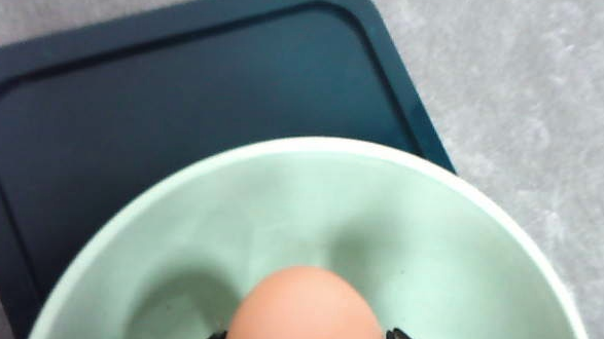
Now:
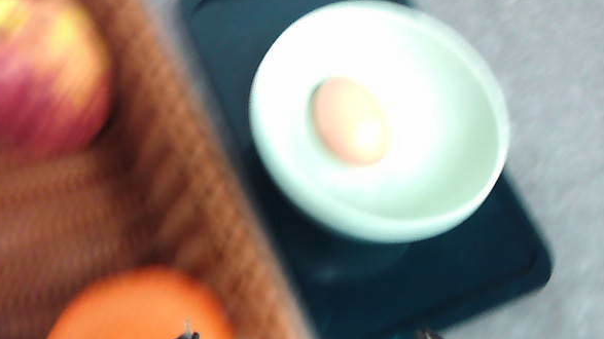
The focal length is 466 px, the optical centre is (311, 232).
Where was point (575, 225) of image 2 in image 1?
out of view
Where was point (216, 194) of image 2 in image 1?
out of view
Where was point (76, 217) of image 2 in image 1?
out of view
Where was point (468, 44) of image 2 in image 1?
[498, 136]
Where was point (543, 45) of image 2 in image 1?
out of view
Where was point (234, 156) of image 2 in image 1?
out of view
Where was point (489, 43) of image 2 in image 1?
[531, 132]
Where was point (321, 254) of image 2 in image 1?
out of view
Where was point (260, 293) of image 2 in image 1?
out of view
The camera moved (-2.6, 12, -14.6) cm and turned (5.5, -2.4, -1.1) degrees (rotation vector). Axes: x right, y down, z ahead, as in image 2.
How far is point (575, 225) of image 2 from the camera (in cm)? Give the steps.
Match in image 1: out of view, so can't triangulate
Estimated depth: about 32.2 cm
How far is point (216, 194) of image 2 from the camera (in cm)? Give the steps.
Match in image 1: out of view, so can't triangulate
Estimated depth: about 21.6 cm
